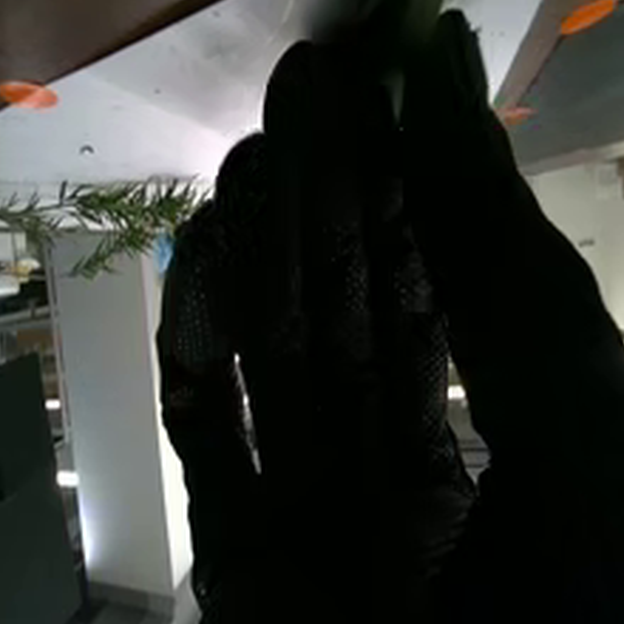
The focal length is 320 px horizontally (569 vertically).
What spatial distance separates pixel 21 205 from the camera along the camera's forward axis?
0.180 metres

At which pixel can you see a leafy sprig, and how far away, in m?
(129, 208), 0.192 m

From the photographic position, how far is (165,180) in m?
0.195

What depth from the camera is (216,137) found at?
151 mm

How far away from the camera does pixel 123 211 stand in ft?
0.627

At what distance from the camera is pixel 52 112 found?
104 millimetres

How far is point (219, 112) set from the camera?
12.8 centimetres

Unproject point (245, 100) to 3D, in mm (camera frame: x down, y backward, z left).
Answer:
(-46, -123, 26)

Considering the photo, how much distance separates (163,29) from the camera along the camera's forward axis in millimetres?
80

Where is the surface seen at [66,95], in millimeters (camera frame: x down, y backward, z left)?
(-37, -96, 73)

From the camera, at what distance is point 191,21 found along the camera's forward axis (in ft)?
0.259
